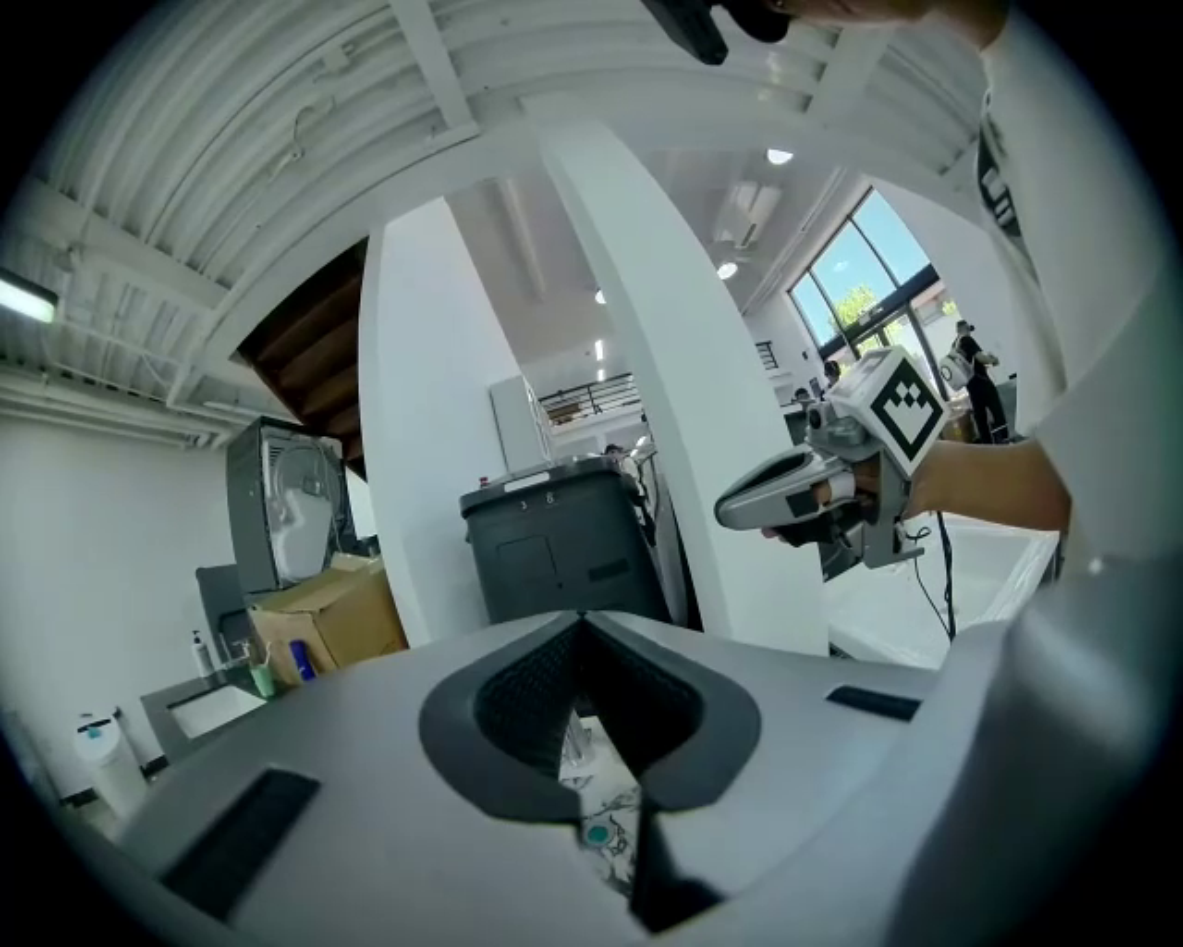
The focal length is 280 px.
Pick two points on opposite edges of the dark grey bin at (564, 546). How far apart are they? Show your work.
Real size ≈ 53.0 cm
Edges: (476, 574), (645, 533)
Size in the image = sqrt((645 - 476)^2 + (574 - 533)^2) = 174 px
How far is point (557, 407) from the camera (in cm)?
572.8
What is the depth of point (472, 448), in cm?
141.3
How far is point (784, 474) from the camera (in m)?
0.20
